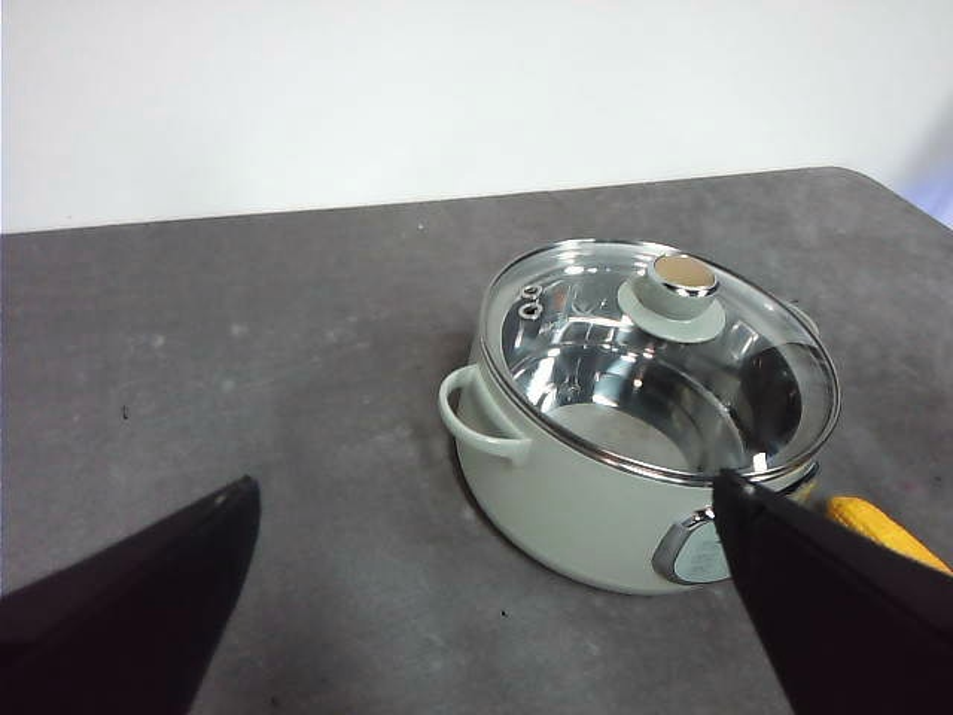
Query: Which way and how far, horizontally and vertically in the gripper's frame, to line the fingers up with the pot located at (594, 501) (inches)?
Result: 2.4 in to the right, then 5.6 in down
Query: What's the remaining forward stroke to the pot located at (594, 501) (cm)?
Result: approximately 22.3 cm
